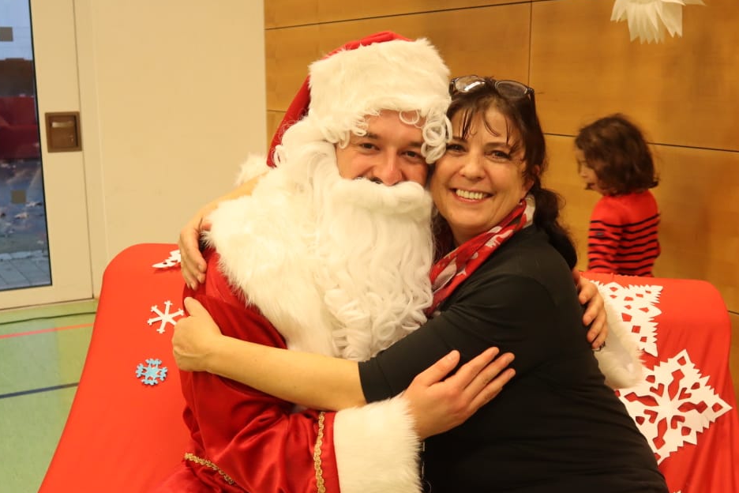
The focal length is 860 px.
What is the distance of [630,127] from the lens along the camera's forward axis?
3.02 m

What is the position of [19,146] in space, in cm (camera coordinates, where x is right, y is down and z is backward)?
(-211, -60, -519)

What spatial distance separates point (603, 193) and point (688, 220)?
13.2 inches

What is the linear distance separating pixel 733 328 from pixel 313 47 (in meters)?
3.17

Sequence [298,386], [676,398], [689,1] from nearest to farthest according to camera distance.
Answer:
[298,386], [676,398], [689,1]

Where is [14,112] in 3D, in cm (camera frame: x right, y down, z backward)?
(-210, -79, -513)

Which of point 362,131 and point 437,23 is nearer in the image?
point 362,131

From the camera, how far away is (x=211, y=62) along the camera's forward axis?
18.5ft

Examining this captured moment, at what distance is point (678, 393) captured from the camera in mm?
2066

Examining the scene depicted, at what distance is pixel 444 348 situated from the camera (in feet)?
4.97

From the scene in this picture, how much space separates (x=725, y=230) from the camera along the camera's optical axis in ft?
9.91

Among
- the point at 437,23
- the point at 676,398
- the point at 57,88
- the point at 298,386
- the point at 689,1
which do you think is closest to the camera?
the point at 298,386

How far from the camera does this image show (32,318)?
5.03 meters

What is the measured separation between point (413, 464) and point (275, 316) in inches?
14.6

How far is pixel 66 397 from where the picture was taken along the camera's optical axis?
3.86m

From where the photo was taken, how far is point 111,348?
7.29ft

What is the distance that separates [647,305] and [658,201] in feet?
3.88

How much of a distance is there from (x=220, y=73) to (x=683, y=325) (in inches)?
164

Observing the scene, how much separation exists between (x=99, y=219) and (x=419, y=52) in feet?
13.2

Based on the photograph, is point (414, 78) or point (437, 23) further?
point (437, 23)

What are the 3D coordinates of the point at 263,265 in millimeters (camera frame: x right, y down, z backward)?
(-197, 35, -1594)

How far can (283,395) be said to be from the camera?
152 cm

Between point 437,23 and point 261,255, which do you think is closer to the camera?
point 261,255
